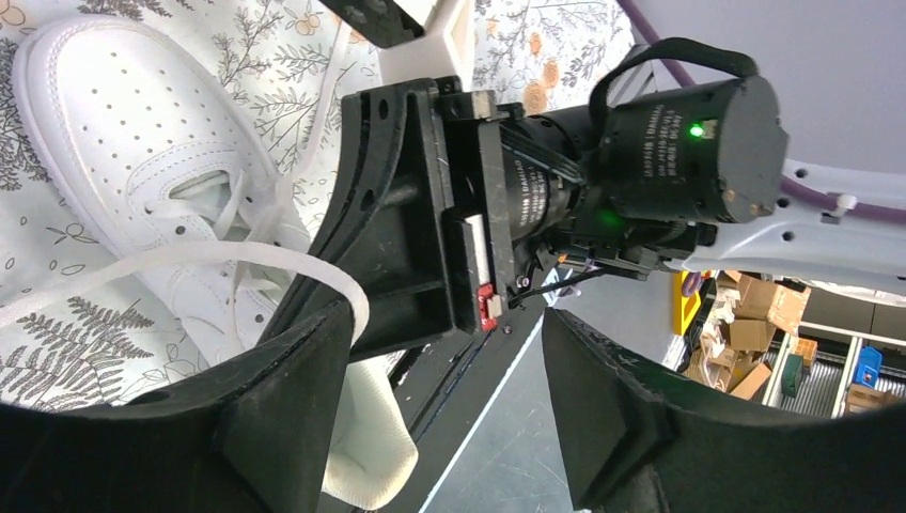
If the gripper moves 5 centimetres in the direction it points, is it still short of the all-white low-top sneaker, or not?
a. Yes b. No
a
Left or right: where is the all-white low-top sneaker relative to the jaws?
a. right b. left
b
